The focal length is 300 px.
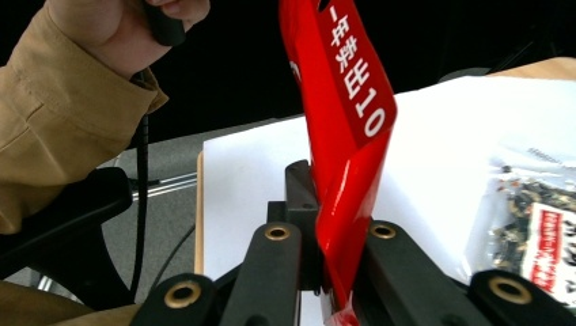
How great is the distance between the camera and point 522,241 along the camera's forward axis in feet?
0.761

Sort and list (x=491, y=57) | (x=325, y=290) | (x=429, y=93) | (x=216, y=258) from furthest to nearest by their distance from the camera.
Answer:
1. (x=491, y=57)
2. (x=429, y=93)
3. (x=216, y=258)
4. (x=325, y=290)

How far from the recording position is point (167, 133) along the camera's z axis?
1399 mm

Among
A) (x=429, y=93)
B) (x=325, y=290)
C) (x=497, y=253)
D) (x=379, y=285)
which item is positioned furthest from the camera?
(x=429, y=93)

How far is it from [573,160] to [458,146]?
10.0 cm

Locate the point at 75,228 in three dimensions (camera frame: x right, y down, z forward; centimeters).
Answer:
(-23.6, 7.3, 32.6)

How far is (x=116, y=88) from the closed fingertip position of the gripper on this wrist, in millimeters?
218

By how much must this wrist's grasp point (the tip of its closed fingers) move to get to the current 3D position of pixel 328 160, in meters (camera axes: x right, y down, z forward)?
(0.001, -0.007, -0.039)

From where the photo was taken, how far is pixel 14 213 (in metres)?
0.287

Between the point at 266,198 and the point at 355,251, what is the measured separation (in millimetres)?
263

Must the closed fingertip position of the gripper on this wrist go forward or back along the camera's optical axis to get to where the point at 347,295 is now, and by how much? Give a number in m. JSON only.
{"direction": "back", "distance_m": 0.041}

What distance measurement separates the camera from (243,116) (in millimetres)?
1371

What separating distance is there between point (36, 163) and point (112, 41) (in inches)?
5.31

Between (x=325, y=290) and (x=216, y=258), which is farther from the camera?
(x=216, y=258)

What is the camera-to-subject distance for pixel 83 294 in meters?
0.421

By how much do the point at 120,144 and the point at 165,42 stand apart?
114mm

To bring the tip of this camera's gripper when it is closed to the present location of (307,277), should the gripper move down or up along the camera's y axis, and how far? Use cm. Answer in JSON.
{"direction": "down", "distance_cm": 2.6}

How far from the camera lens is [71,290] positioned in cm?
41.4

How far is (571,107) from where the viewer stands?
0.354 meters

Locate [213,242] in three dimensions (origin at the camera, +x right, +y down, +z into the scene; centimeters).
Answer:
(-7.5, 8.0, 29.9)

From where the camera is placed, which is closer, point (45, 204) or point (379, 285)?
point (379, 285)

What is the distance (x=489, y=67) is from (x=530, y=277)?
1400 millimetres

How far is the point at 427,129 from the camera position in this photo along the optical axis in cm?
36.6

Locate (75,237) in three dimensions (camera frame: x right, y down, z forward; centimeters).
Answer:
(-24.2, 8.4, 33.4)

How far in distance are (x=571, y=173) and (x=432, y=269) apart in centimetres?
32.5

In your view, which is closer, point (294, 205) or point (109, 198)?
point (294, 205)

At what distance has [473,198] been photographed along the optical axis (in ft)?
0.945
